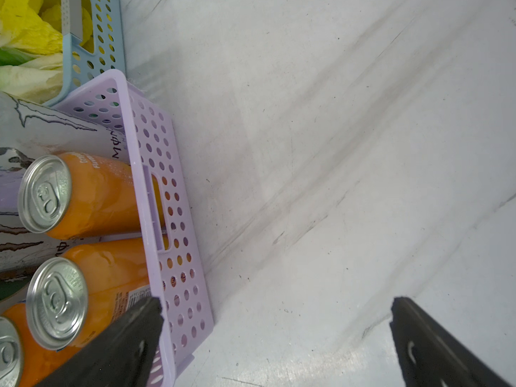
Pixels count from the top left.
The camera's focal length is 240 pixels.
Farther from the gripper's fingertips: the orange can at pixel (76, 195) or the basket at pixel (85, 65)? basket
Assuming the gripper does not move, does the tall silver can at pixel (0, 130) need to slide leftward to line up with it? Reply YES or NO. NO
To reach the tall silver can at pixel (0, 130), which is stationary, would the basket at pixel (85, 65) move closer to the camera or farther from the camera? closer
